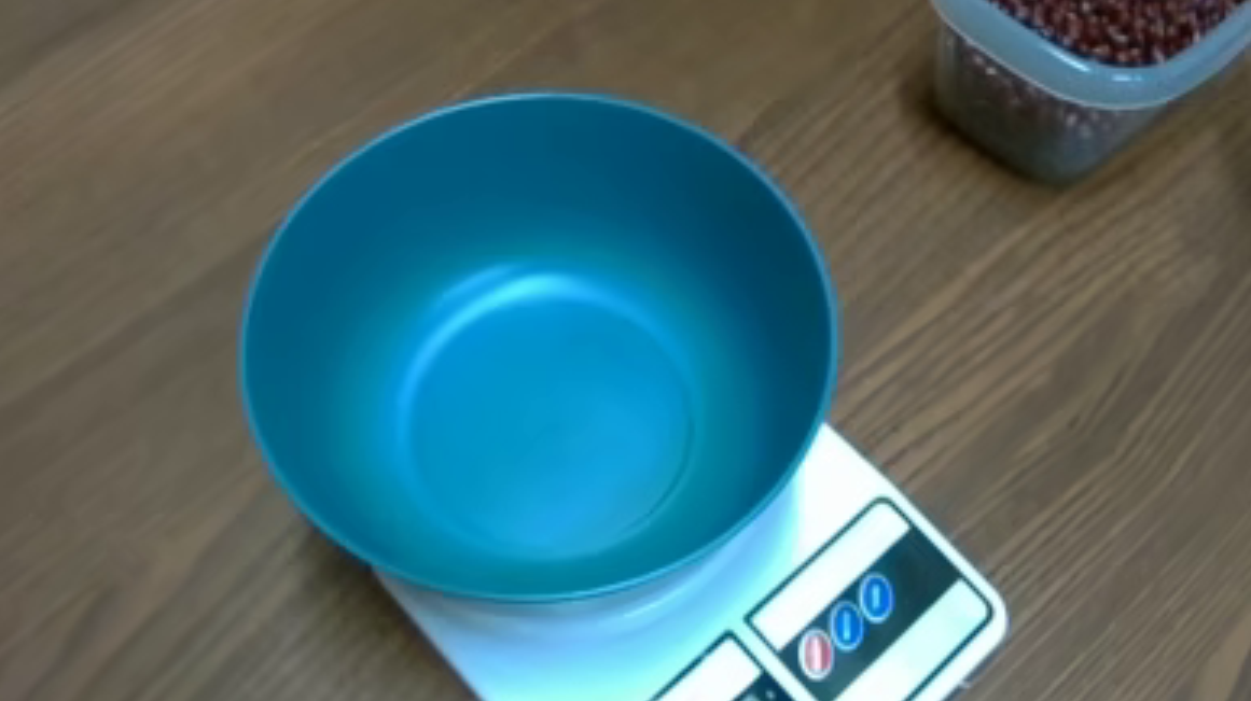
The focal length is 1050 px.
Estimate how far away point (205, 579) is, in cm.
36.8
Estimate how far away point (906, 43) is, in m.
0.490
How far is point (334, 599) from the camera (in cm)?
36.5
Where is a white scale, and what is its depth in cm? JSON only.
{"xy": [703, 699], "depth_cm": 33.2}
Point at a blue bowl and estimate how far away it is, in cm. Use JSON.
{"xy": [538, 334], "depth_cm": 36.8}
